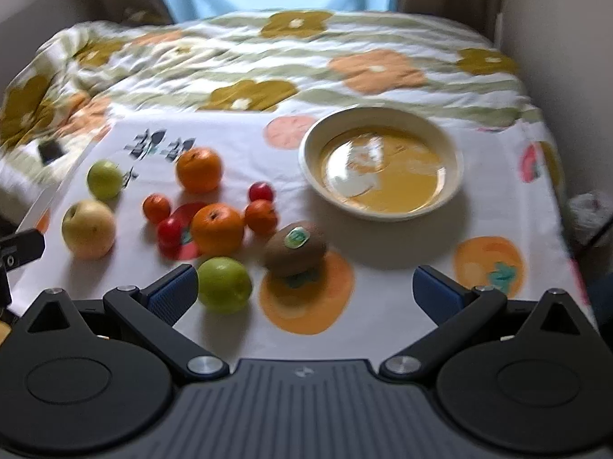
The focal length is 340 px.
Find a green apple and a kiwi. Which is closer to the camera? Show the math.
Green apple: pixel (224, 280), depth ≈ 28.3 cm
Kiwi: pixel (297, 247), depth ≈ 31.4 cm
Depths: 28.3 < 31.4
Closer to the camera: green apple
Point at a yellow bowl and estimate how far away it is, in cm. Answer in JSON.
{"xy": [359, 117], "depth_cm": 46.5}
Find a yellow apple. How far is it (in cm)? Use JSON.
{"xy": [89, 221], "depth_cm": 32.8}
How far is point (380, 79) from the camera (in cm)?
91.3
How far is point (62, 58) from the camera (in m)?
0.94
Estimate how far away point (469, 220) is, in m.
0.36
